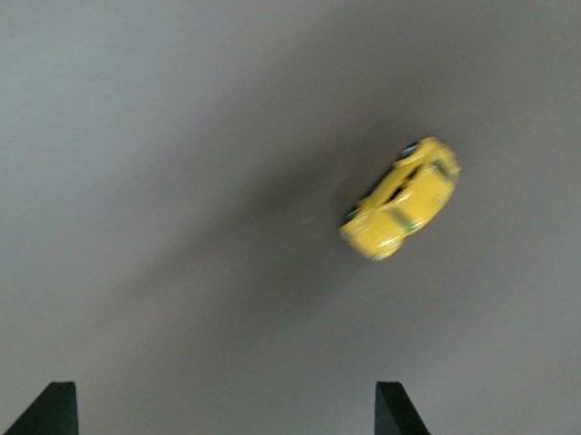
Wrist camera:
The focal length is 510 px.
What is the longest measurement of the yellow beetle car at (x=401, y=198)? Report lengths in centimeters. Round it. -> 11 centimeters
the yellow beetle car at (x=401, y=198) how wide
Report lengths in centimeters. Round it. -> 5 centimeters
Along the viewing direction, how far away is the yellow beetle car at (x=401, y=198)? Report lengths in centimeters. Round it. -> 39 centimeters
